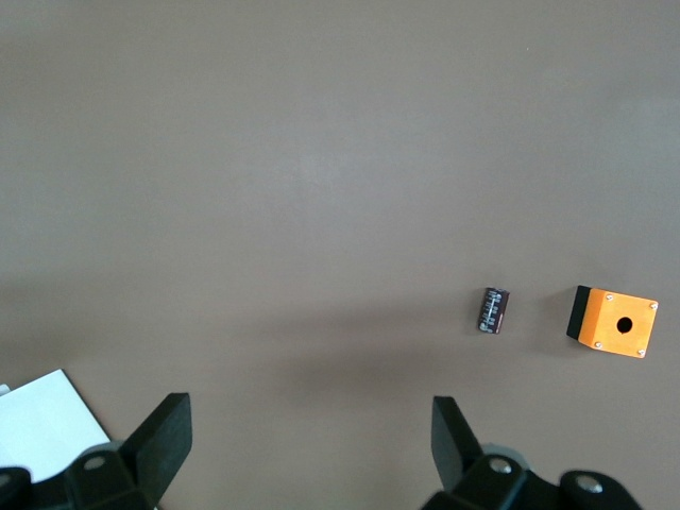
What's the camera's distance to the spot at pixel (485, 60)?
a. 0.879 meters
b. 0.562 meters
b

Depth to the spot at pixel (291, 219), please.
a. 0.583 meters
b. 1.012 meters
a

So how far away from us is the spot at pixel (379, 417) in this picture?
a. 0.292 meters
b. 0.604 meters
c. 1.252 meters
b

